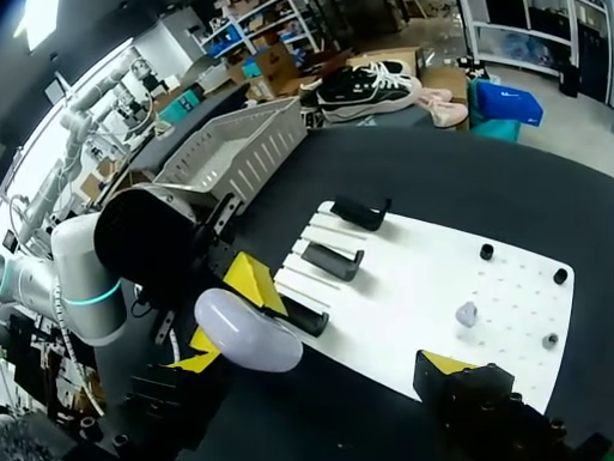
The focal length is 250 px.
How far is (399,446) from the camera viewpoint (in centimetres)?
13.2

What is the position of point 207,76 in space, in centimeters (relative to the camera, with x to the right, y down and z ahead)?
(-130.3, -204.3, 266.7)

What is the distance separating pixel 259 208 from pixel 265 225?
4.5 centimetres

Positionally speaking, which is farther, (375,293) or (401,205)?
(401,205)

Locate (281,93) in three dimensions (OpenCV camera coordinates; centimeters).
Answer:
(-26.8, -138.4, 227.8)

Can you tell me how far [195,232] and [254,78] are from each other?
8.841ft

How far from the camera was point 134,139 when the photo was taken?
261.4 centimetres

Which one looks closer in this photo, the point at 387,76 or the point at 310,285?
the point at 310,285

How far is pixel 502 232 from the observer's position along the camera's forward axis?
0.20m

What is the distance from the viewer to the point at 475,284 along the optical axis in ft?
0.58

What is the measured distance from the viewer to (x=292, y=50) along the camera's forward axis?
2.75 metres

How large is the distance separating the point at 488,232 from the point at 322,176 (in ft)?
0.78

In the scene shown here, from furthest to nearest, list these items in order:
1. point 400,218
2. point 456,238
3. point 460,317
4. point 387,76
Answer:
point 387,76
point 400,218
point 456,238
point 460,317

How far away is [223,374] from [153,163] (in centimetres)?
134.7

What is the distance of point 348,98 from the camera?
0.62 m

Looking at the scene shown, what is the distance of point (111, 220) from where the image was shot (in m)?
0.14

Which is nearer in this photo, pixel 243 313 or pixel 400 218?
pixel 243 313

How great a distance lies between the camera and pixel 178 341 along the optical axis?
30.2 centimetres

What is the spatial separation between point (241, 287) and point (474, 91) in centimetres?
137.7

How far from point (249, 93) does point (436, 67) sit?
2.12m

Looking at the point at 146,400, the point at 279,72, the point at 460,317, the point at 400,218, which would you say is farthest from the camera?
the point at 279,72

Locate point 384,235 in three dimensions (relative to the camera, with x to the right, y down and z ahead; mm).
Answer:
(79, 4, 249)

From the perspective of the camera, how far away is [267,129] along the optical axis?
1.286ft
